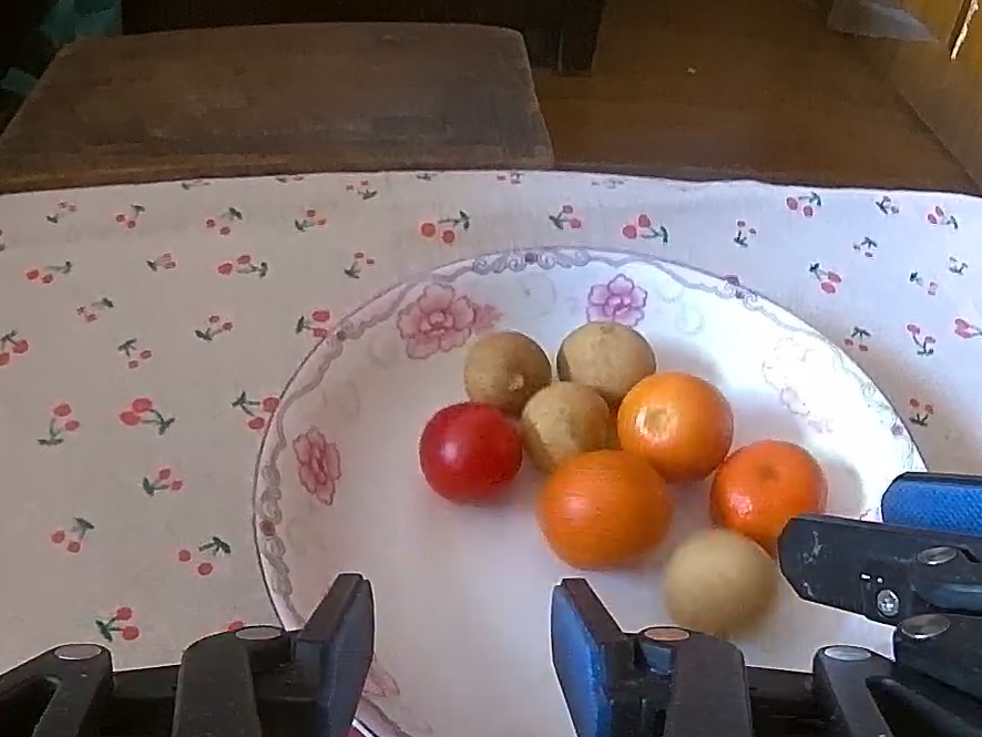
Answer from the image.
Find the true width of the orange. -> 3 cm
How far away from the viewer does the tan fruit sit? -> 20 cm
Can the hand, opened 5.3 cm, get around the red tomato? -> yes
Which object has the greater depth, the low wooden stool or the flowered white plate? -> the low wooden stool
